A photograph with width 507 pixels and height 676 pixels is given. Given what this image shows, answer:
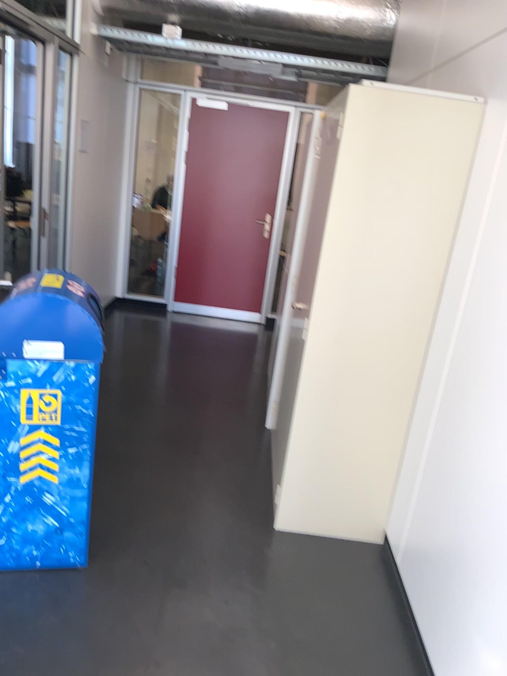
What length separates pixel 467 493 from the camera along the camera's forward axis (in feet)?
5.71

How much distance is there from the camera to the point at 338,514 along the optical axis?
8.46 feet

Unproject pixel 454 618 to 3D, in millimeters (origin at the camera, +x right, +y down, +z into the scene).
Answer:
(612, 864, 1724)

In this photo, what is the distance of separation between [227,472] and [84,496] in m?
1.02

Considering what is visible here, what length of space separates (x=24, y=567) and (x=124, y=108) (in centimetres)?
384

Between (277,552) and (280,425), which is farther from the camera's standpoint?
(280,425)

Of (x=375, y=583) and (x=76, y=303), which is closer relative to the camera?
(x=76, y=303)

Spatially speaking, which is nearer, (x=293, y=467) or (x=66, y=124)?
(x=293, y=467)

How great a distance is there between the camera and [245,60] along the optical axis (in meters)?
4.14

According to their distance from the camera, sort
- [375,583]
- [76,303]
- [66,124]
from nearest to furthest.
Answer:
[76,303]
[375,583]
[66,124]

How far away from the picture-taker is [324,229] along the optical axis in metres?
2.21

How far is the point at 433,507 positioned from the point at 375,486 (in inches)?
21.0

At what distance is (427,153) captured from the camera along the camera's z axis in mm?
2115

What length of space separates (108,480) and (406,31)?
305 centimetres

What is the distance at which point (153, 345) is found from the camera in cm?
472

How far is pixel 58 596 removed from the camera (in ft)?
6.67

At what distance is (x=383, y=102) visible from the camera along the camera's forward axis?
2.07 metres

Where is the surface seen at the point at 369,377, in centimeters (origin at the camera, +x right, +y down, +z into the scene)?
(49, 18, 238)

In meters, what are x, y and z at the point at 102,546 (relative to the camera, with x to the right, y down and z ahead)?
(-0.62, 0.86, 2.31)

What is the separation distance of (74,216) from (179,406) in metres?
1.72

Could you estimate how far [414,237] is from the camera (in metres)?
2.21

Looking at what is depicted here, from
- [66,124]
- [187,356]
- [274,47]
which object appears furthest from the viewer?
[187,356]

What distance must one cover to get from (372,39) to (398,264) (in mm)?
2481
